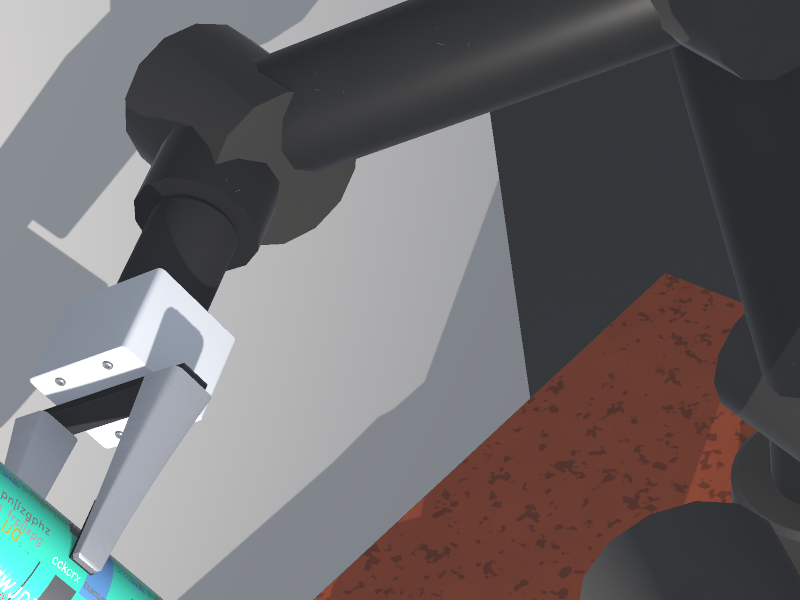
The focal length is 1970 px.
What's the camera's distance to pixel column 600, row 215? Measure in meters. Somewhere near 2.695 m.
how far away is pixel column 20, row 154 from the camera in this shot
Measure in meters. Estimated at 1.133 m.
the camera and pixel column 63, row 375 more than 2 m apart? No.
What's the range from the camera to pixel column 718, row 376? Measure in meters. Maybe 1.161 m.
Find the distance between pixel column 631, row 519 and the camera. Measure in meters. Around 1.232 m.
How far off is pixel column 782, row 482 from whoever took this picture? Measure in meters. Close to 1.175 m.
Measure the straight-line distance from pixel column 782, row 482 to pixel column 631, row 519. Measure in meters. I'd say 0.105 m.
